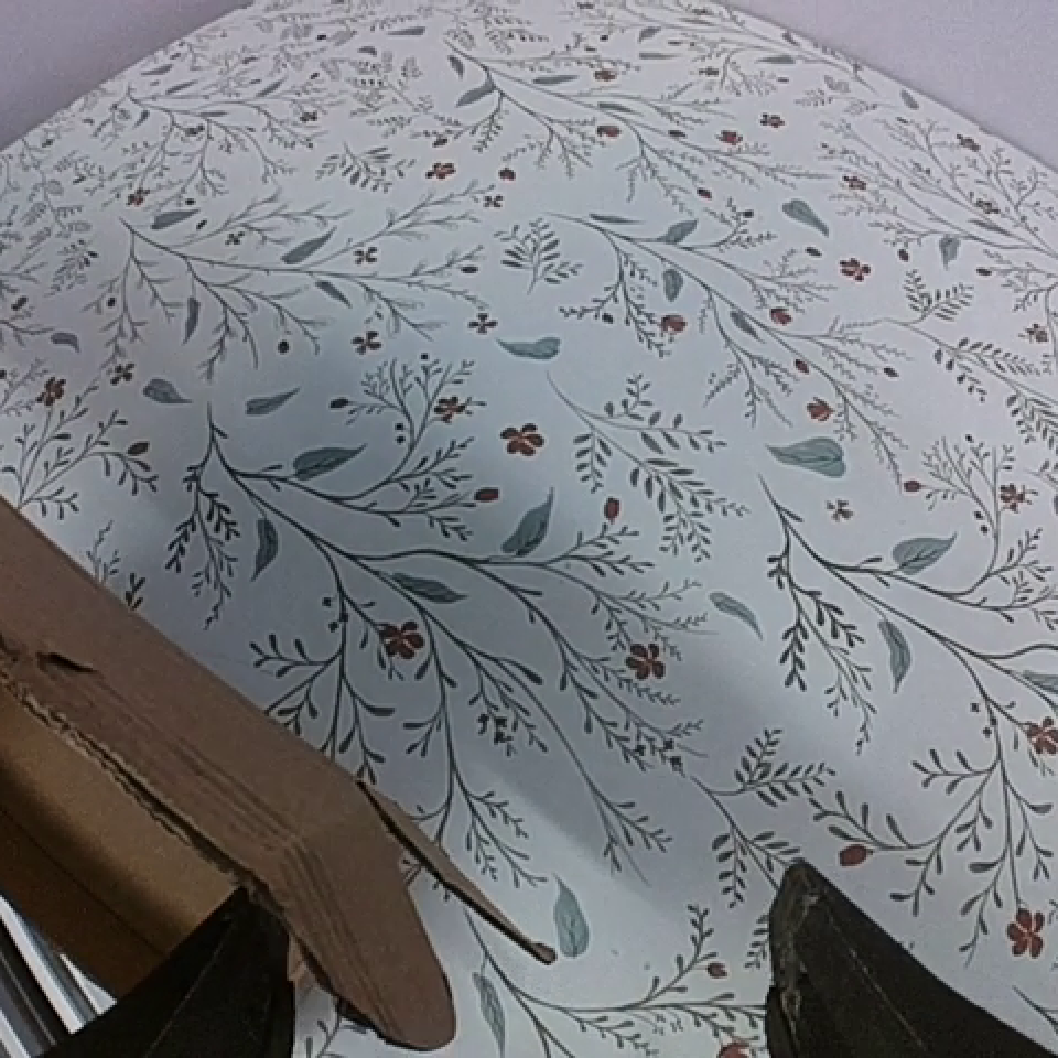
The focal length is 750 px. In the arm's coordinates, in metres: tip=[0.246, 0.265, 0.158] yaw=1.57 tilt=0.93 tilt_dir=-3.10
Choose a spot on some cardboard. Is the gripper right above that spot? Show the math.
Cardboard: pixel (179, 761)
Spot straight below the gripper: (558, 905)
Gap right in the picture ≈ -0.036 m
Gap up in the picture ≈ 0.015 m
Picture right, in the arm's axes = (cos(yaw), sin(yaw)) = (cos(1.57), sin(1.57)) = (0.001, 1.000)
Picture up, in the arm's axes = (-sin(yaw), cos(yaw)) = (-1.000, 0.001)
Move = gap right · picture right + gap up · picture up = -0.036 · (0.001, 1.000) + 0.015 · (-1.000, 0.001) = (-0.015, -0.036) m
New position = tip + move = (0.246, 0.265) + (-0.015, -0.036) = (0.231, 0.229) m
Length of the move = √((-0.015)² + (-0.036)²) = 0.039 m
Lined up (within 0.02 m)? 0.039 ≥ 0.02, so no
